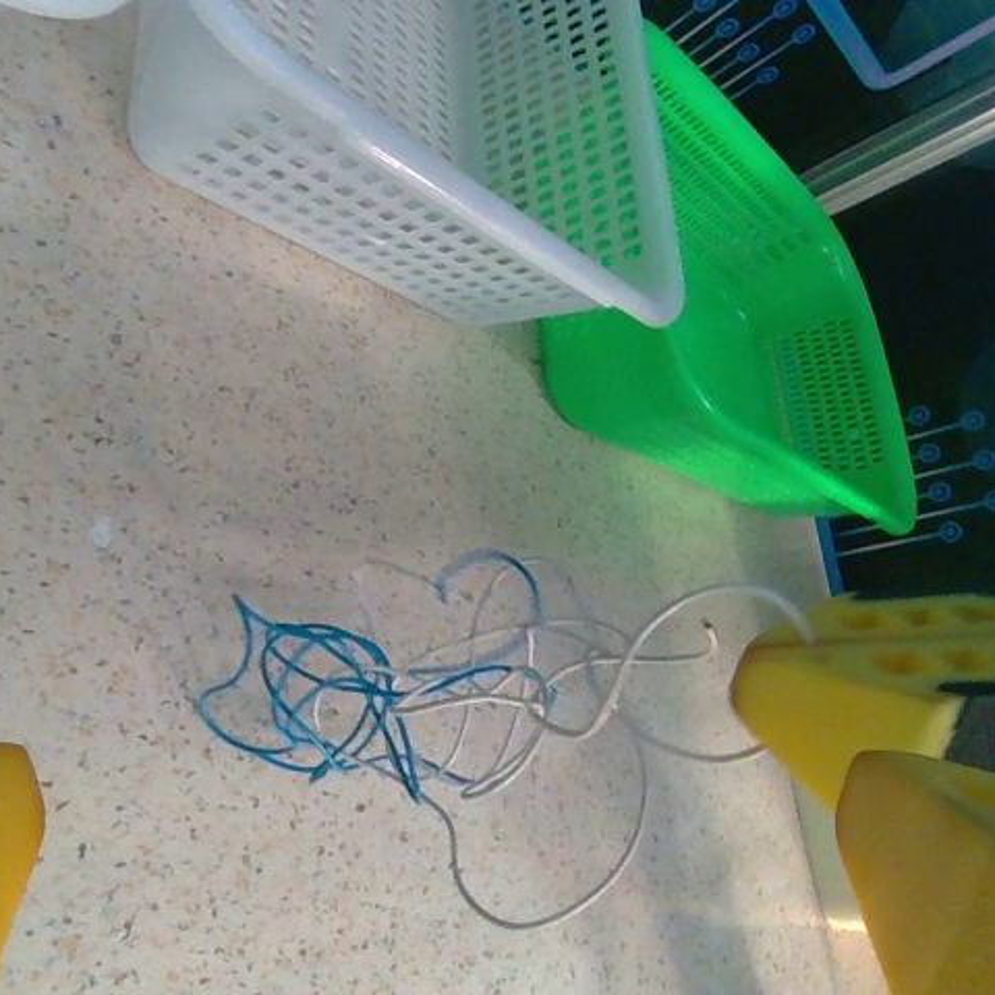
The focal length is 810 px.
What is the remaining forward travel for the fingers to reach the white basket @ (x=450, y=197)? 21 cm forward.
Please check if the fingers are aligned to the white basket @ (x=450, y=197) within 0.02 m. no
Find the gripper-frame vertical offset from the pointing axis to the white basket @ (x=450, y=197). 4 cm up.
